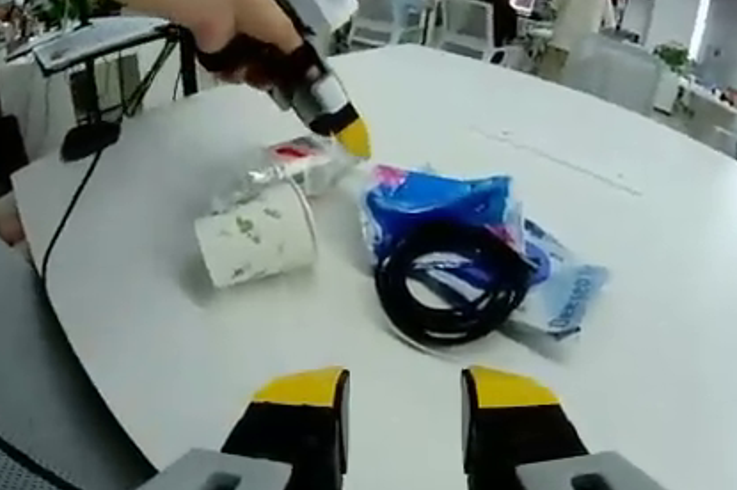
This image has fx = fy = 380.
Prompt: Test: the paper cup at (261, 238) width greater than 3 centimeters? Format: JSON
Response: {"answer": true}

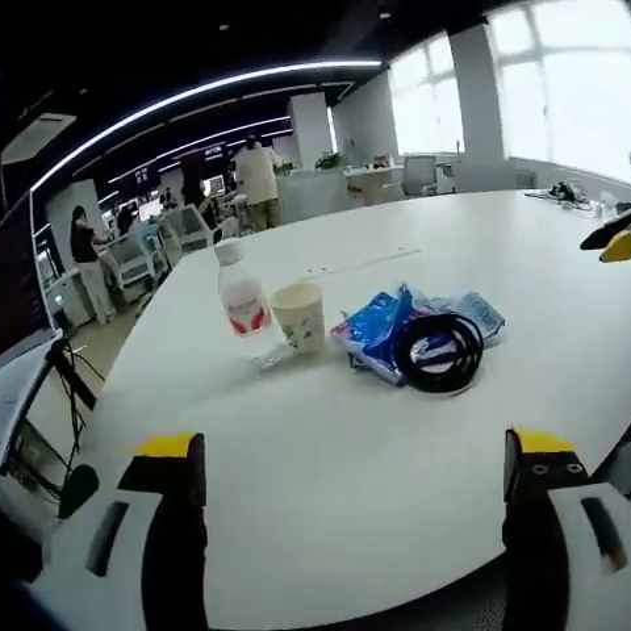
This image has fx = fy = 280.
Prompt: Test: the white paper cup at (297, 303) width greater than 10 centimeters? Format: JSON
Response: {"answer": false}

